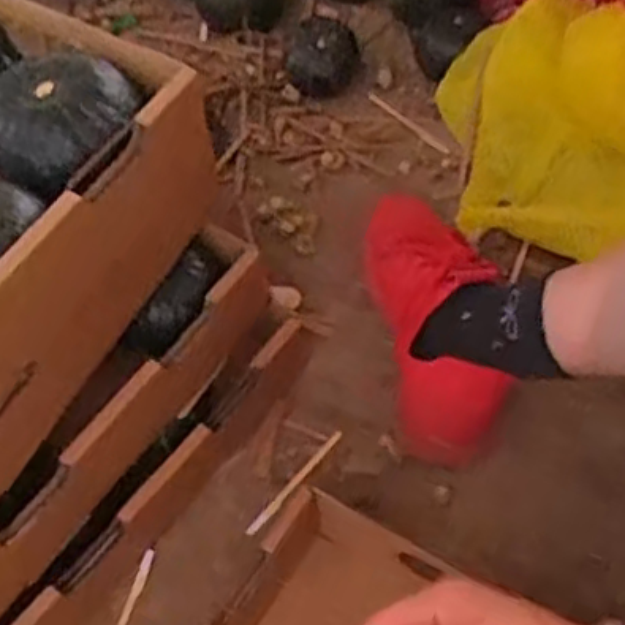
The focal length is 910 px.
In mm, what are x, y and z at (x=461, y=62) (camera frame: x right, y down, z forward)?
(143, -239, 885)

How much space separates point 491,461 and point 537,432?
0.043 m

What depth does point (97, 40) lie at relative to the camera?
0.565 meters

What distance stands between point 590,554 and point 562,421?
10.3cm

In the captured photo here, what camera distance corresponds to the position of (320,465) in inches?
27.13

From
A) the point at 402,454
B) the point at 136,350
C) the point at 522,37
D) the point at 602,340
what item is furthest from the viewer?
the point at 522,37

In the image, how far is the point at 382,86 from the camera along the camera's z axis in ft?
3.126

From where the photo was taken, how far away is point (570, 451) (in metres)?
0.677

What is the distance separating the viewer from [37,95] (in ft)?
1.717

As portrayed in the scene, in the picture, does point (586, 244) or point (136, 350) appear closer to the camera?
point (136, 350)

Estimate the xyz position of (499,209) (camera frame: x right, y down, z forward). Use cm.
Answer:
(15.7, -8.6, 76.5)

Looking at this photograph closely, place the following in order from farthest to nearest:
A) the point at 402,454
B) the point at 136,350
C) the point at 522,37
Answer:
1. the point at 522,37
2. the point at 402,454
3. the point at 136,350

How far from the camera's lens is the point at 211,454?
0.687m

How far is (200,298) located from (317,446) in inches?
5.99

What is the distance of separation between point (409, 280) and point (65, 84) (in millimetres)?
275

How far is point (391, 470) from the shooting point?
0.680 m

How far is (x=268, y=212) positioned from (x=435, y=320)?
257 millimetres

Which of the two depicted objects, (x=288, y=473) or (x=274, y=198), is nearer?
(x=288, y=473)

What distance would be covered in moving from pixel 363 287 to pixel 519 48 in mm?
267

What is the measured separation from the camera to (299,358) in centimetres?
74.1

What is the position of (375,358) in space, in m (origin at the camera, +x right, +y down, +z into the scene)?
(0.052, 0.038, 0.748)

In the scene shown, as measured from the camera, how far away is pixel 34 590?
0.567m

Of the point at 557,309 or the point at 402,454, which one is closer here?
the point at 557,309
